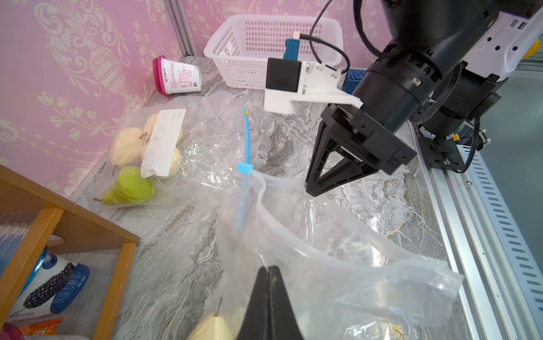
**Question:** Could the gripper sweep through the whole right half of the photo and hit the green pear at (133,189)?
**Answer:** no

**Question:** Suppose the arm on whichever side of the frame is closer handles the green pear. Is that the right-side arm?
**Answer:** no

